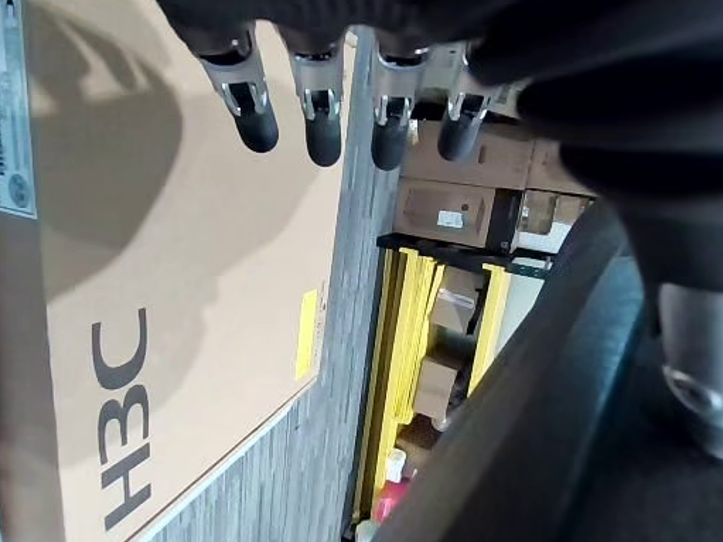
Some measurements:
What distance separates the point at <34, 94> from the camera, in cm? 18.6
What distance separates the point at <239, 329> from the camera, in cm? 34.7
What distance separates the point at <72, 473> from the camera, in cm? 23.8
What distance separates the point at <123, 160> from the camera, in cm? 22.4
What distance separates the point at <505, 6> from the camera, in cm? 5.5
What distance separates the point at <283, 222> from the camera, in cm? 36.8
